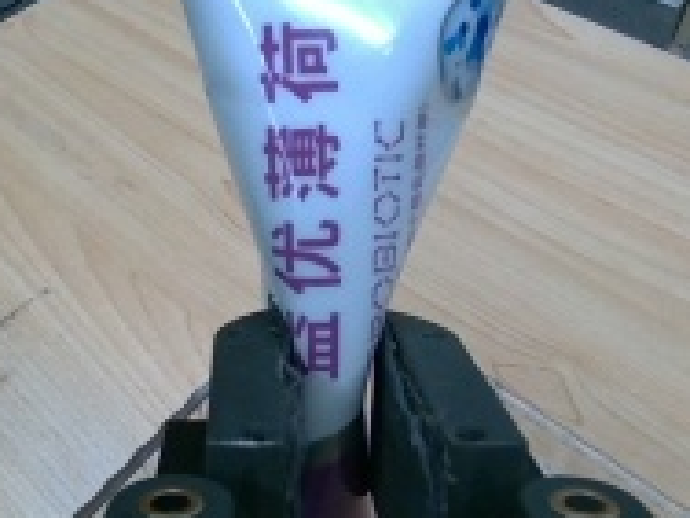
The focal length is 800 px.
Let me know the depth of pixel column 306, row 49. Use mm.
~78 mm
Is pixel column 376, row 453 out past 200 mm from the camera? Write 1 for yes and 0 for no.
0
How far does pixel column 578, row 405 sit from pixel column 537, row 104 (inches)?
~5.6 in
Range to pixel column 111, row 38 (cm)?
~37.1 cm
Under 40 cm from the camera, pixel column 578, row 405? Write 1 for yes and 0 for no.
1
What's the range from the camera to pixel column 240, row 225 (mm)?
~296 mm
